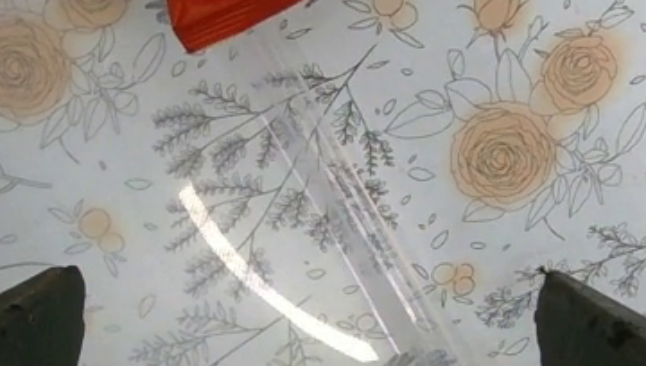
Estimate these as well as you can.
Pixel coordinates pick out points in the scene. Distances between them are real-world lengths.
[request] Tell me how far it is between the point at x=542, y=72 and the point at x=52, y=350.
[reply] 8.1 inches.
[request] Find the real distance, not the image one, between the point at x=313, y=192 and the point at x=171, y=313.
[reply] 3.0 inches.
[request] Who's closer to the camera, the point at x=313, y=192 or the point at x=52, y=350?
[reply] The point at x=52, y=350.
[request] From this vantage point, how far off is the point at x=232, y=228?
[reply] 11.8 inches.
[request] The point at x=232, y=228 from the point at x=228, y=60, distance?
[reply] 2.6 inches.
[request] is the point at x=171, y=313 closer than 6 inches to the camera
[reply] No.
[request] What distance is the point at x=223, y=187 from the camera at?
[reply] 11.6 inches.
